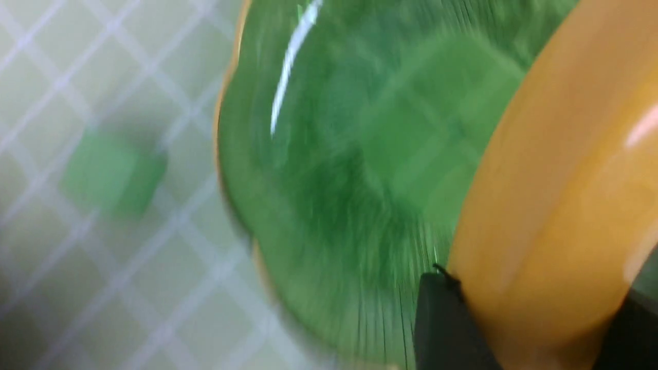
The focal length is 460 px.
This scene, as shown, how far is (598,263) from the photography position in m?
0.08

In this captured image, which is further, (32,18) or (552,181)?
(32,18)

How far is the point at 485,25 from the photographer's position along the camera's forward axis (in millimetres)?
259

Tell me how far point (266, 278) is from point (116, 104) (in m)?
0.16

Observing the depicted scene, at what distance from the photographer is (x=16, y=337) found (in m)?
0.27

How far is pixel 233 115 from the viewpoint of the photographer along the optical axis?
246 mm

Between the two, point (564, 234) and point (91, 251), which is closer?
point (564, 234)

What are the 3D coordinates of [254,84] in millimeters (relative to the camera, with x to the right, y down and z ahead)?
(-42, -57, 251)

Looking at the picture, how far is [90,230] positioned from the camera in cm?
27.8

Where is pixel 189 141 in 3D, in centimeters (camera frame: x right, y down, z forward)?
(-8.6, -3.0, 28.0)

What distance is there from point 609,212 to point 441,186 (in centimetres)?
18.1

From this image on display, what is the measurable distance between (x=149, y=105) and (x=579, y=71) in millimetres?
264

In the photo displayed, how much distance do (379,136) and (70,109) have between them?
0.20m

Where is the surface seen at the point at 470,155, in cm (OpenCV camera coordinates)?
(7.6, -2.0, 25.7)

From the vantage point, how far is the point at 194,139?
27.9cm

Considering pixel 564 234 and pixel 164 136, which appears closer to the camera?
pixel 564 234

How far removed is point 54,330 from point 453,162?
0.813ft

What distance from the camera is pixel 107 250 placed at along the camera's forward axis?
0.28m

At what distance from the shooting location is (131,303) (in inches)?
10.50

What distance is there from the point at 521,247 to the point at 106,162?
0.24 metres

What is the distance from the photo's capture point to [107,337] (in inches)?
10.41
